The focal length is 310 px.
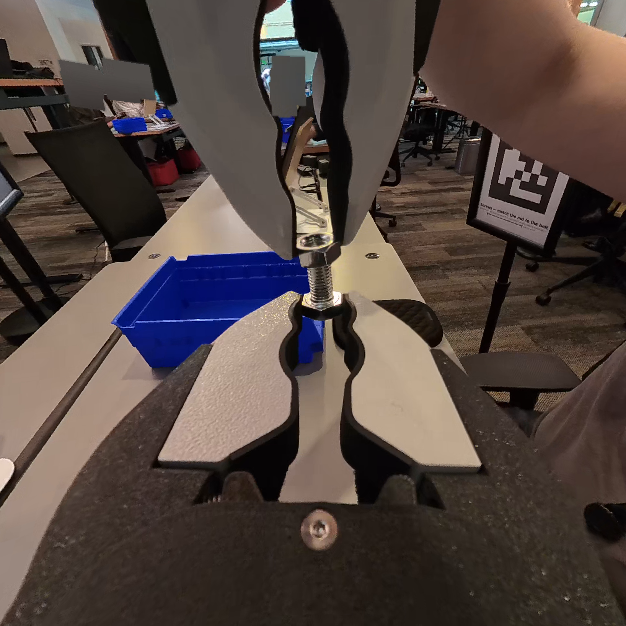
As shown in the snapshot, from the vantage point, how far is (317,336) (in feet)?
1.480

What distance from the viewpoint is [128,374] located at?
0.500 metres

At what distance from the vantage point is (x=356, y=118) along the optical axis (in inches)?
3.59

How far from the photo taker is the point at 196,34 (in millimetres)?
72

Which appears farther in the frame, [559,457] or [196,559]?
[559,457]

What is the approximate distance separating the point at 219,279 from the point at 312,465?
40.7cm

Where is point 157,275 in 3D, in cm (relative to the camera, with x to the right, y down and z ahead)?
(-27.3, -6.6, 55.3)

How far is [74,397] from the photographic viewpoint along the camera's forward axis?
1.548ft

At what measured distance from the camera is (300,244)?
0.117 m

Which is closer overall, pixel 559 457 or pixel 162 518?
pixel 162 518

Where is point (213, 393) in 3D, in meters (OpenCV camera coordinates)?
(-0.025, 0.020, 0.079)

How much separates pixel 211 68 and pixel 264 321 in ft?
0.229

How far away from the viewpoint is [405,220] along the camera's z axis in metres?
2.836

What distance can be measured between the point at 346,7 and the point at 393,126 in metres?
0.031

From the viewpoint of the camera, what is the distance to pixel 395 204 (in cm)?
323.4

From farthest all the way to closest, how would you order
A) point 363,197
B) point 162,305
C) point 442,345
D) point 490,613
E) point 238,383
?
point 162,305
point 442,345
point 363,197
point 238,383
point 490,613

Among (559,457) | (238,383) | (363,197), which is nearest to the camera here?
(238,383)

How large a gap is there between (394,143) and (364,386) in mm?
79

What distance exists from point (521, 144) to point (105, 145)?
164.5cm

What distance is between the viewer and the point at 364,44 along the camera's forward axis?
83 millimetres

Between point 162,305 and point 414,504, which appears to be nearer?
point 414,504

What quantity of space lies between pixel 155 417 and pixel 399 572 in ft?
0.192

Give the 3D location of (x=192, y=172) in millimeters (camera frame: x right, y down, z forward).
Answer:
(-1918, -2237, 4996)
